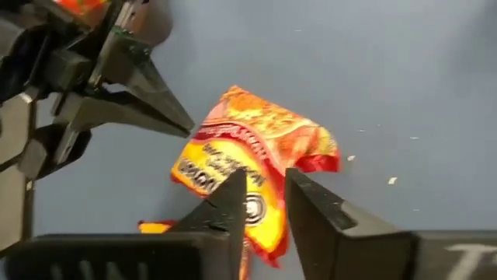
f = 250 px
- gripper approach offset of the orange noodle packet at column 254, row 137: 7.9 cm
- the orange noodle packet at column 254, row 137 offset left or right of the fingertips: Left by 0.5 cm
